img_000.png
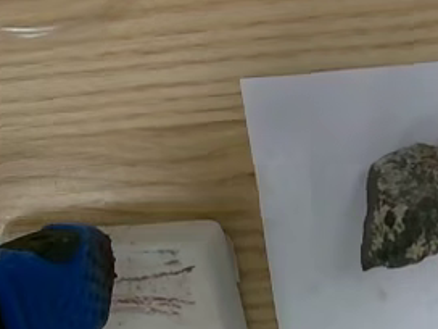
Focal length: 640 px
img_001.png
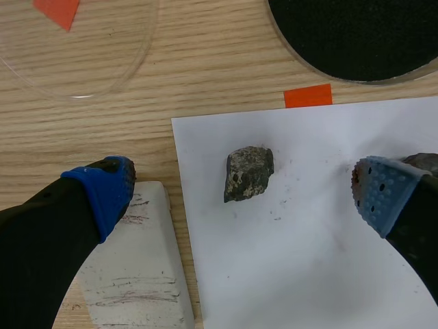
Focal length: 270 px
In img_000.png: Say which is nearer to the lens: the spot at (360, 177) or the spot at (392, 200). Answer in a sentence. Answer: Of the spot at (360, 177) and the spot at (392, 200), the lower depth value goes to the spot at (392, 200).
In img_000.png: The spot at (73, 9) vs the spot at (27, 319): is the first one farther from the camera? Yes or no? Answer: Yes.
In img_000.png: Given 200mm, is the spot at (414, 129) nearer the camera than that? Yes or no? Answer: Yes.
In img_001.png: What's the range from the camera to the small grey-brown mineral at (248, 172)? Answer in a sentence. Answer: The small grey-brown mineral at (248, 172) has a depth from the camera of 110mm.
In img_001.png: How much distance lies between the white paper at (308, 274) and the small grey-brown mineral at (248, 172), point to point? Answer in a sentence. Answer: A string stretched from the white paper at (308, 274) to the small grey-brown mineral at (248, 172) would measure 78mm.
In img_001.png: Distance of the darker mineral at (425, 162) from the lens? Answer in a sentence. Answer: The image puts the darker mineral at (425, 162) at a depth of 104mm.
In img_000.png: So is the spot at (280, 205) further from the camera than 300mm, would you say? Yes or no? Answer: No.
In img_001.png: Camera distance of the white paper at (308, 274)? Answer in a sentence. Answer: The white paper at (308, 274) sits 148mm from the camera.
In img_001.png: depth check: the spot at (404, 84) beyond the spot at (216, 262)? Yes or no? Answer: No.
